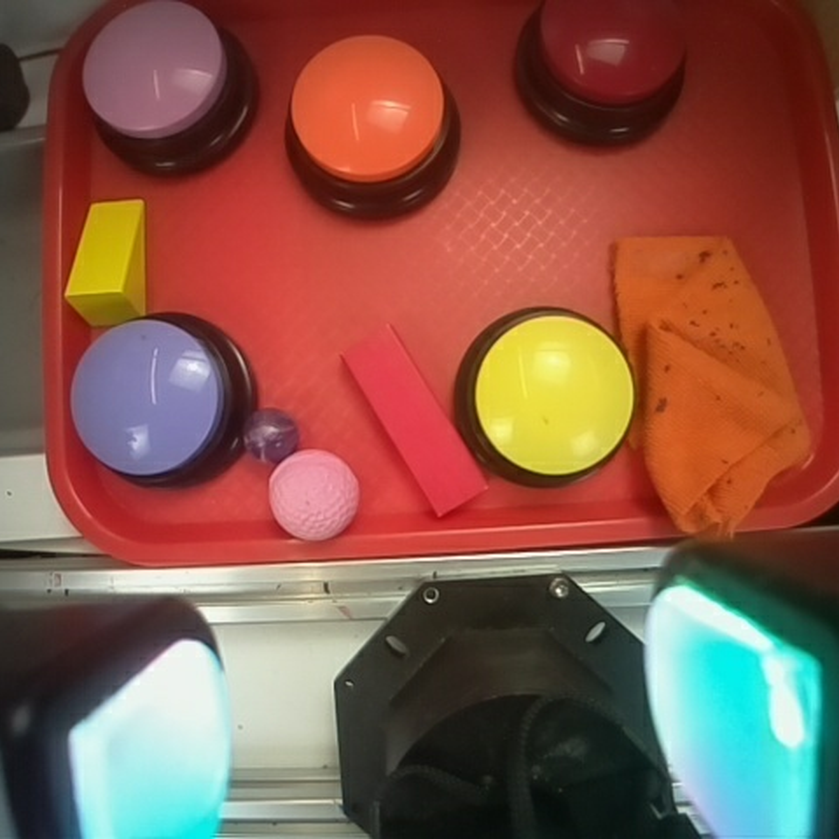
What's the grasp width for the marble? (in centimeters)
2.4
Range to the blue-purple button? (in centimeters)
24.7
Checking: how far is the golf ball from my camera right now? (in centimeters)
24.9
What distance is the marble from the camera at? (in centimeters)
25.8
